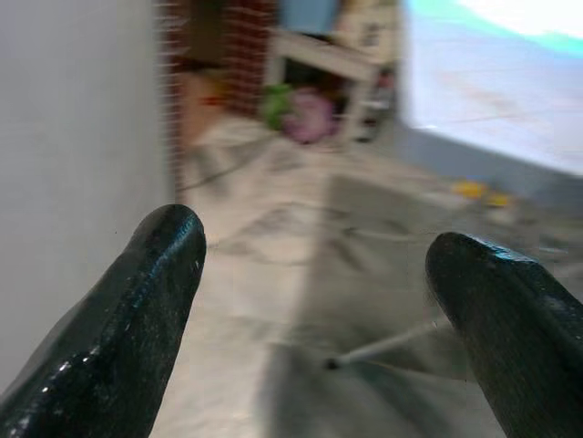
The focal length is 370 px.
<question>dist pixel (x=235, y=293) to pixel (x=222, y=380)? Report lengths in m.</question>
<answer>0.222</answer>
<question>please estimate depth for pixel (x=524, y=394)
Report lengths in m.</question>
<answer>0.066</answer>
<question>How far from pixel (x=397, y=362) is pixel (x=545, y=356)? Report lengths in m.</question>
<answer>0.964</answer>
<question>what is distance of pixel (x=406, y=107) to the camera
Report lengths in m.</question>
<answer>0.370</answer>
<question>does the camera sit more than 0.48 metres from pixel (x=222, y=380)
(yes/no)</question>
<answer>yes</answer>
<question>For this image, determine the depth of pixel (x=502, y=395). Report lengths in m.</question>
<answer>0.071</answer>
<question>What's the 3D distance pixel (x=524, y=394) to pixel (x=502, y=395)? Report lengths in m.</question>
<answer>0.006</answer>
